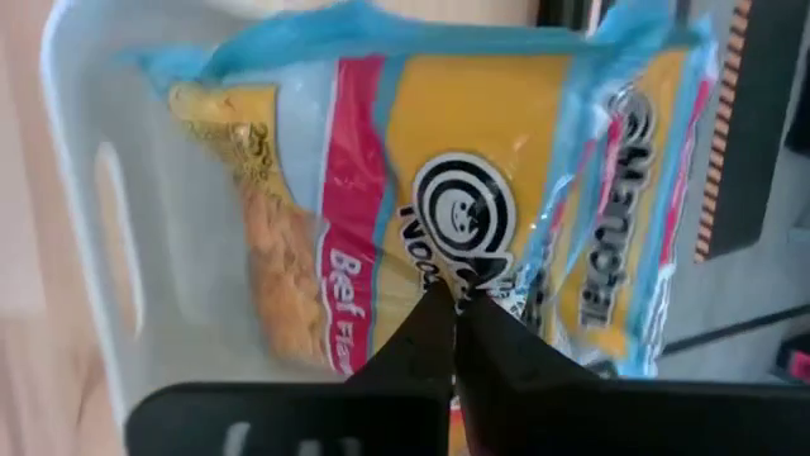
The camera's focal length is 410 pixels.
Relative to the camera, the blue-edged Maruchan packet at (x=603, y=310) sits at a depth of sixteen centimetres.
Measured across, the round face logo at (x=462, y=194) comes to two centimetres.
